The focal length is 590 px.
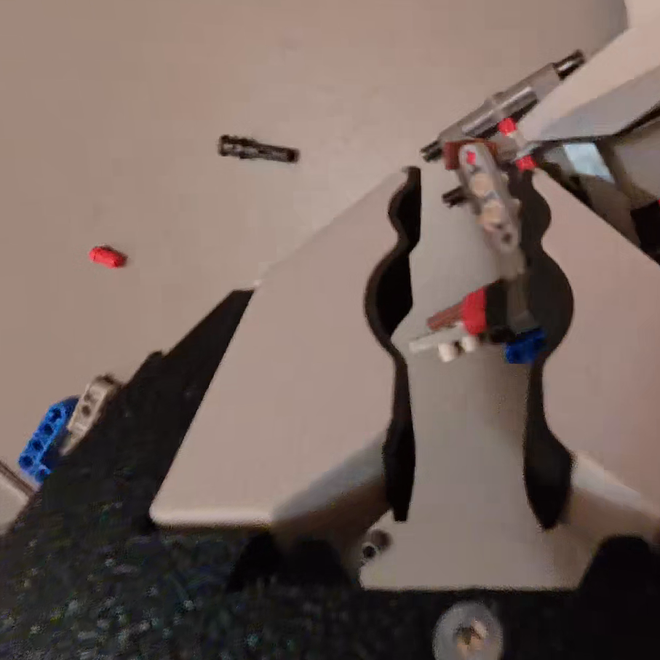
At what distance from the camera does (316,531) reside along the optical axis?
0.072 m

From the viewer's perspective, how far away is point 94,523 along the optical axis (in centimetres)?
7.4

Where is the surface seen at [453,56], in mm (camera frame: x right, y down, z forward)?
(38, -85, 166)

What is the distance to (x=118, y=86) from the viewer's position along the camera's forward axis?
0.702 ft

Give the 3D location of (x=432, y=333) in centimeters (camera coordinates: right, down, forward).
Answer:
(3.4, 0.0, 18.6)

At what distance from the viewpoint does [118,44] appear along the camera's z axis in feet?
0.688

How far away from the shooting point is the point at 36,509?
7.8 cm

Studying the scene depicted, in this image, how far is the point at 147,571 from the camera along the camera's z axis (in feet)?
0.227

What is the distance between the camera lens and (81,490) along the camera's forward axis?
0.256ft

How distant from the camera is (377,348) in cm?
8.6

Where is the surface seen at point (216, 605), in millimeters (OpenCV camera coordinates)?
(-9, 24, 63)

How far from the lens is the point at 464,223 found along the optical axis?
17.8 centimetres
